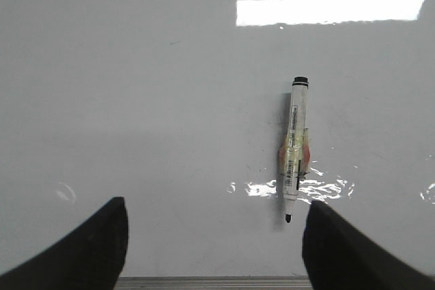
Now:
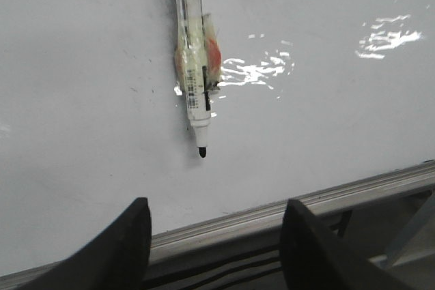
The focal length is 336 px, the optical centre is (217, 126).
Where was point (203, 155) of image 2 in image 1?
[288, 221]
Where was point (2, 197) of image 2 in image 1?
[150, 219]
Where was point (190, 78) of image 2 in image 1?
[289, 166]
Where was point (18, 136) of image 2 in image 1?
[172, 181]
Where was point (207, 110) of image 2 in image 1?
[297, 189]
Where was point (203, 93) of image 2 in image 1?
[296, 177]
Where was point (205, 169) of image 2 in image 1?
[286, 235]
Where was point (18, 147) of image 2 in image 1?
[169, 188]
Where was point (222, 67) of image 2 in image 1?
[309, 164]
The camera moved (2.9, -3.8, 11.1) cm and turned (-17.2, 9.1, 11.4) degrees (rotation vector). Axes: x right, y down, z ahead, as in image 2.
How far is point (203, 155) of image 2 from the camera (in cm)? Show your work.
Match in image 1: (288, 221)
Lens distortion: small
With the camera's turn undone = (288, 221) rotated by (17.2, -9.1, -11.4) degrees = (239, 107)
Disparity in y = 107 - 155 = -48 px
Pixels from centre = 107 - 126 = -19 px
Depth = (focal length × move down - pixels from centre × move ahead) / disparity = (336 × (-3.8) - (-19) × 11.1) / (-48) = (-1276.8 - (-210.9)) / (-48) = -1065.9 / (-48) = 22.2 cm
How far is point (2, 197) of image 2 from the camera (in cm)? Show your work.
Match in image 1: (150, 219)
Lens distortion: small
With the camera's turn undone = (150, 219) rotated by (17.2, -9.1, -11.4) degrees = (106, 135)
Disparity in x = 106 - 2 = 104 px
Pixels from centre = 106 - 217 = -111 px
Depth = (focal length × move right - pixels from centre × move ahead) / disparity = (336 × 2.9 - (-111) × 11.1) / 104 = (974.4 - (-1232.1)) / 104 = 2206.5 / 104 = 21.2 cm
